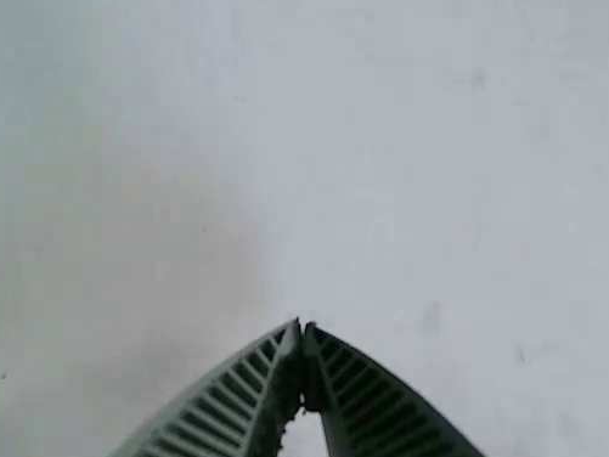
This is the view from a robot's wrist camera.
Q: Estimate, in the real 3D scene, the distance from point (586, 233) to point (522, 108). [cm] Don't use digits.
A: Five centimetres.
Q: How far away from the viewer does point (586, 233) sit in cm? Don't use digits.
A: Seventeen centimetres.
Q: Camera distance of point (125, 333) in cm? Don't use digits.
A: Sixteen centimetres.
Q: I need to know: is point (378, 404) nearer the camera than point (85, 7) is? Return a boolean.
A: True
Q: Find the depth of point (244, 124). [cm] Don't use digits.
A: Seventeen centimetres.
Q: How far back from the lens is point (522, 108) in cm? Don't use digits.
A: Eighteen centimetres.
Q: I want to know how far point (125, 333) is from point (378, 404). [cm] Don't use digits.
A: Nine centimetres.
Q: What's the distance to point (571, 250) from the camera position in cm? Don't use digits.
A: Seventeen centimetres.
